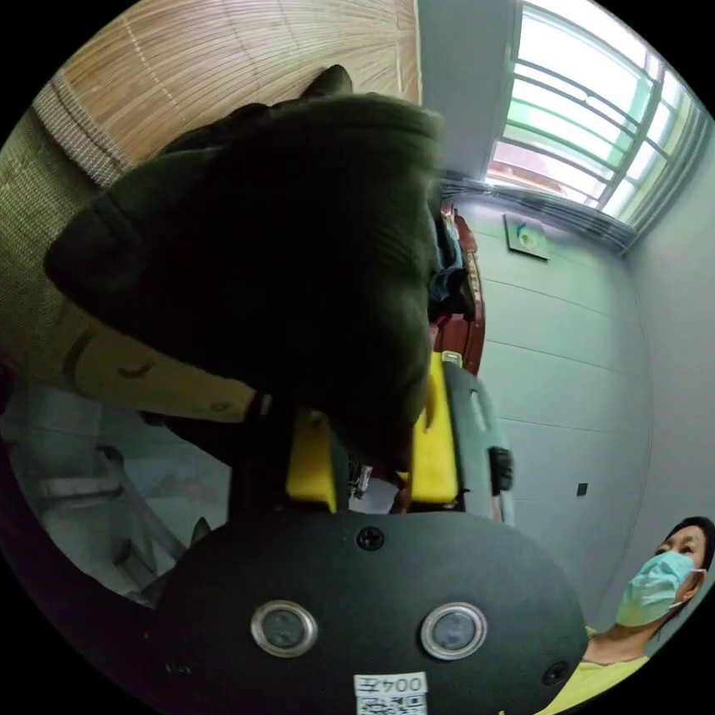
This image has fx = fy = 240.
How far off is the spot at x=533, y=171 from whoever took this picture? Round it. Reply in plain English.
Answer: The spot at x=533, y=171 lies at roughly 217cm from the camera.
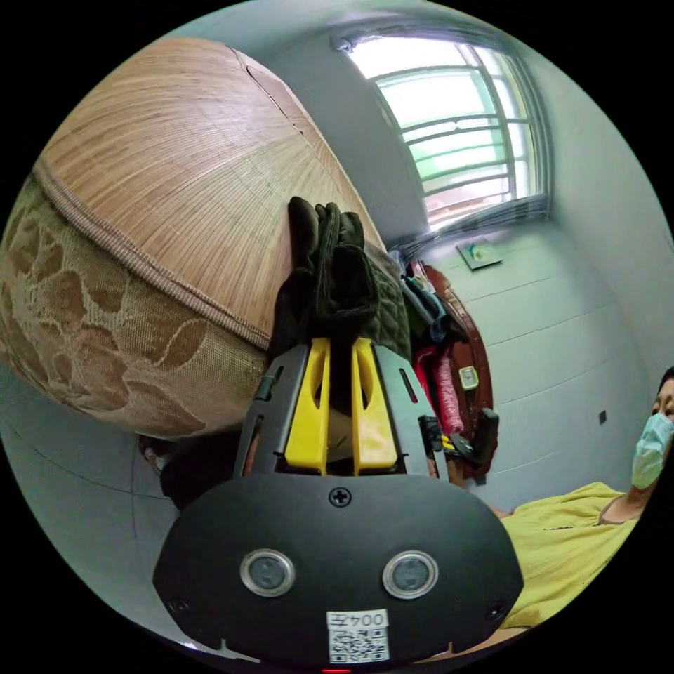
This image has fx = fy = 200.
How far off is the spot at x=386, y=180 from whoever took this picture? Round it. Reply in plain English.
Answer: The spot at x=386, y=180 lies at roughly 240cm from the camera.
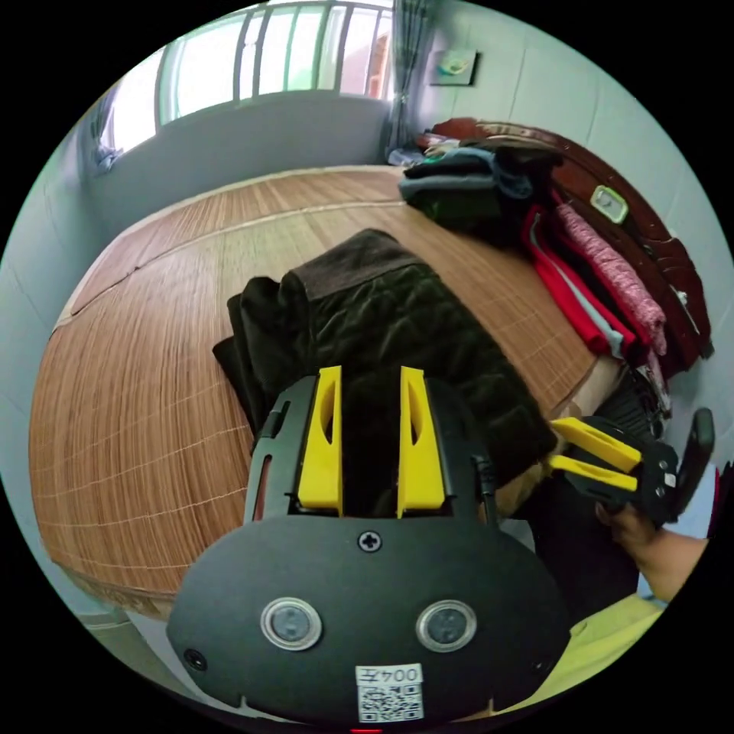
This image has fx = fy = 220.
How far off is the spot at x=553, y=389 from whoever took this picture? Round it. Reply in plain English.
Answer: The spot at x=553, y=389 lies at roughly 42cm from the camera.
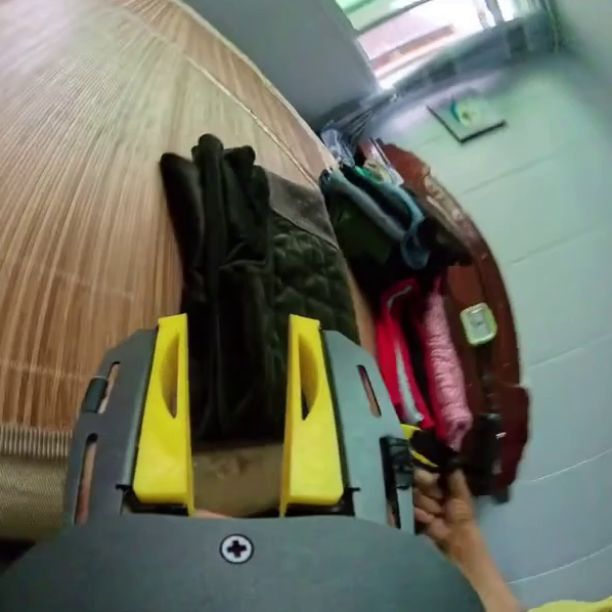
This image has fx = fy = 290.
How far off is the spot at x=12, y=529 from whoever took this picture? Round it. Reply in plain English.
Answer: The spot at x=12, y=529 lies at roughly 9cm from the camera.
